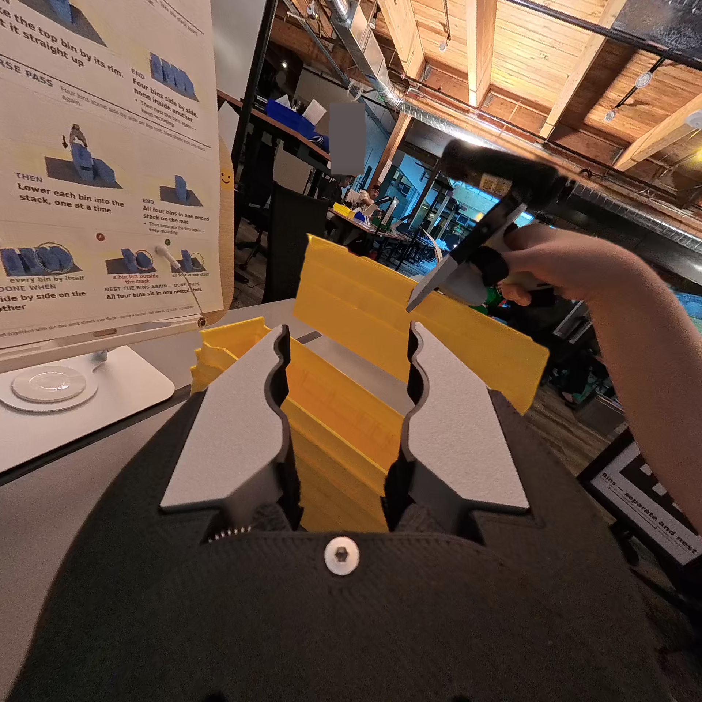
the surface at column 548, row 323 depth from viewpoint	1.98 m.
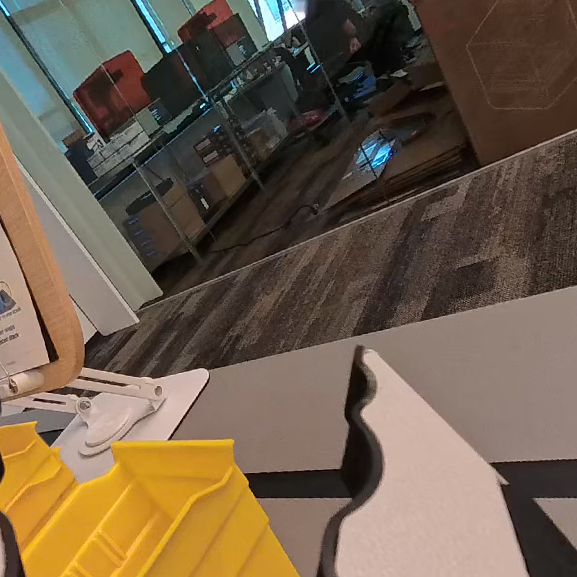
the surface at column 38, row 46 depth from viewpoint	4.33 m.
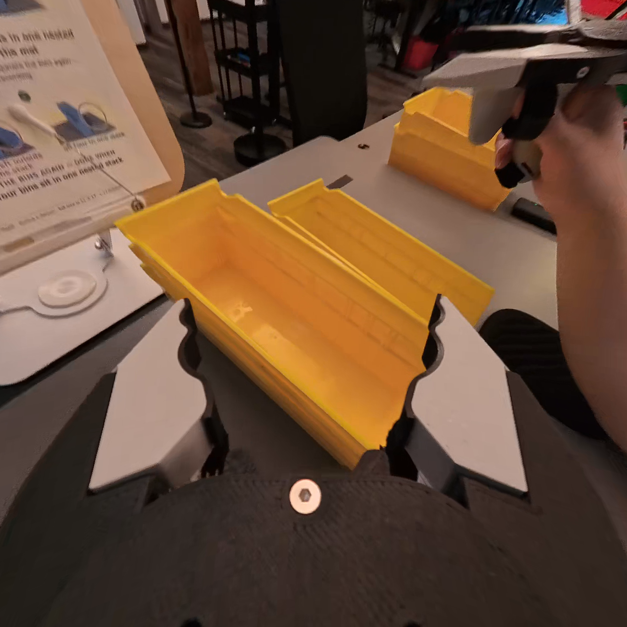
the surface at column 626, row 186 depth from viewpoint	0.22 m.
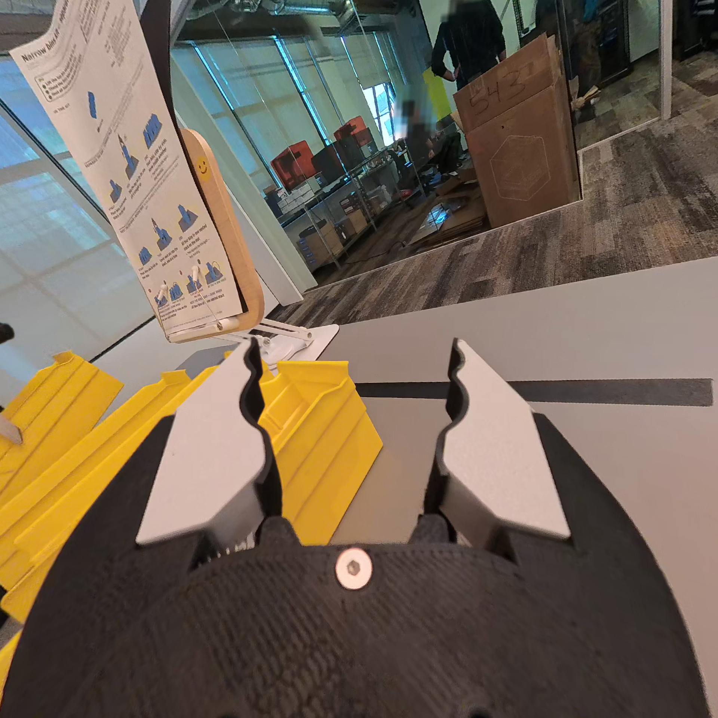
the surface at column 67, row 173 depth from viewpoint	2.51 m.
